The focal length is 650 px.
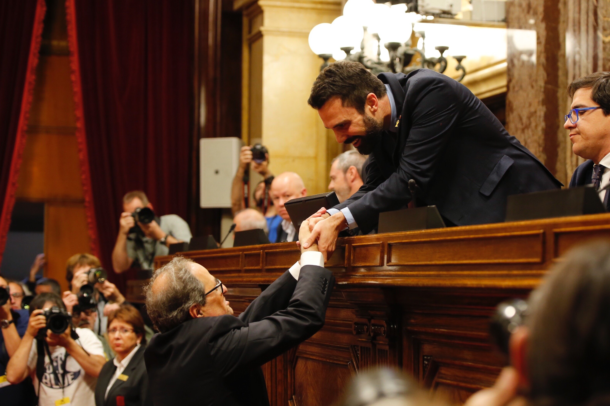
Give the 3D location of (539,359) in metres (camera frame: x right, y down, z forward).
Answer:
(0.20, 0.14, 0.56)

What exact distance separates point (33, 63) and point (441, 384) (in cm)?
572

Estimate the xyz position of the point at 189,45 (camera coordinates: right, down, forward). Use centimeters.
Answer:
(-116, -159, 654)

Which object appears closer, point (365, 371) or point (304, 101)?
point (365, 371)

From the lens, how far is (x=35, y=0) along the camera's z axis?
620 centimetres

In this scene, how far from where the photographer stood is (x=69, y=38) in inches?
244

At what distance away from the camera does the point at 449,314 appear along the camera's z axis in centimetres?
152

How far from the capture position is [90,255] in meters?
4.35

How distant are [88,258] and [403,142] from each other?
300cm

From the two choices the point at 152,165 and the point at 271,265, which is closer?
the point at 271,265

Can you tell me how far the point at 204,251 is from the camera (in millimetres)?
2650

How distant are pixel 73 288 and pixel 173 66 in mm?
3049

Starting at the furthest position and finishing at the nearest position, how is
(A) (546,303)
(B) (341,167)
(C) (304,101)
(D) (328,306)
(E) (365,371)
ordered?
(C) (304,101)
(B) (341,167)
(D) (328,306)
(E) (365,371)
(A) (546,303)

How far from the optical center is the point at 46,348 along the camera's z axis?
3.20 meters

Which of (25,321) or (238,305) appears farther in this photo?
(25,321)

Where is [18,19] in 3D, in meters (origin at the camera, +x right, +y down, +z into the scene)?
(-2.71, -1.74, 6.14)

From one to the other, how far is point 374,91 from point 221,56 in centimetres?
489

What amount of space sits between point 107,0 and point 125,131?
1.28 metres

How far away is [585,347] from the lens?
1.78 ft

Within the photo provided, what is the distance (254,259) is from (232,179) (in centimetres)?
377

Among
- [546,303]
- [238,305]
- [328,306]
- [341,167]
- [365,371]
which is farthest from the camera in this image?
[341,167]

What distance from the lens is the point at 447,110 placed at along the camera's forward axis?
1864mm

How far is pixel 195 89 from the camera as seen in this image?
6.38 m
